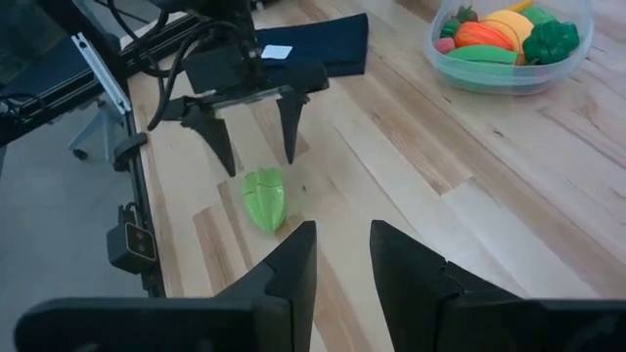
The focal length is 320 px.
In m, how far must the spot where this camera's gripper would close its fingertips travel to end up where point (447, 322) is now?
0.055

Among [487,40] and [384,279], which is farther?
[487,40]

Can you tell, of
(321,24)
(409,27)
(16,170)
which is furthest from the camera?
(16,170)

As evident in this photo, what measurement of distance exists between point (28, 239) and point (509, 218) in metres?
2.240

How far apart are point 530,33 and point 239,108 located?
395 millimetres

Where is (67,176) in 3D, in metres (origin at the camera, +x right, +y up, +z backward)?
(-1.491, 0.012, -1.902)

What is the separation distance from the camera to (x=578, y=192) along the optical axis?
306mm

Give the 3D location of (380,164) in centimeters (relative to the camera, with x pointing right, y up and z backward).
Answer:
(7.8, 1.6, -38.1)

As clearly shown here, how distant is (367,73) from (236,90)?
0.217m

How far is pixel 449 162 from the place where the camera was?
1.174 ft

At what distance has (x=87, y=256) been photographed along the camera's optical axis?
5.020 ft

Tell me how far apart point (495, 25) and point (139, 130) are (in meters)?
0.558

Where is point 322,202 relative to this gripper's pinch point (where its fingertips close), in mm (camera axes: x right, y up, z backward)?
(-2, -10, -264)

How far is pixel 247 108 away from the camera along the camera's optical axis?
49.8cm

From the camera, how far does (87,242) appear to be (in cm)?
157.8

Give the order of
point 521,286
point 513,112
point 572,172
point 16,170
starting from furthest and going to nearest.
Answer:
1. point 16,170
2. point 513,112
3. point 572,172
4. point 521,286

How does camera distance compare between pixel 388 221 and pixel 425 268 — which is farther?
pixel 388 221

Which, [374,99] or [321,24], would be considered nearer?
[374,99]

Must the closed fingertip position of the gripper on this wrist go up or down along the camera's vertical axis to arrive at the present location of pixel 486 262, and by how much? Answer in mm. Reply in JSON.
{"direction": "down", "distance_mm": 60}

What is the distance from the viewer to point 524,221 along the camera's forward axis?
304 millimetres

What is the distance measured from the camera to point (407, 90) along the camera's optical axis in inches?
16.99

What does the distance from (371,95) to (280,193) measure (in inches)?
7.64

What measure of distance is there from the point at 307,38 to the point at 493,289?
21.12 inches

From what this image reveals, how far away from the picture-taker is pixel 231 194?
0.415m

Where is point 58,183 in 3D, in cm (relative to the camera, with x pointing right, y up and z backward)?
(-154.4, -3.0, -189.3)

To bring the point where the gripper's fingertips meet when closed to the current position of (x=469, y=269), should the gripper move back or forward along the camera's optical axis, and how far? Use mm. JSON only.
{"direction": "forward", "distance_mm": 186}

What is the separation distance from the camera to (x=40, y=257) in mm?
1606
